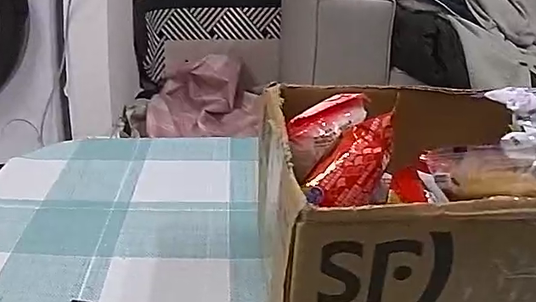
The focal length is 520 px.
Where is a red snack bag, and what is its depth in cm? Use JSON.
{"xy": [348, 177], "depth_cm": 28.8}
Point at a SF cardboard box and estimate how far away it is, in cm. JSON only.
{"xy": [381, 296], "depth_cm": 24.6}
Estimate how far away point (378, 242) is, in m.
0.23
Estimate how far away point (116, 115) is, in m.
1.77
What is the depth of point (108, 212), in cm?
45.0
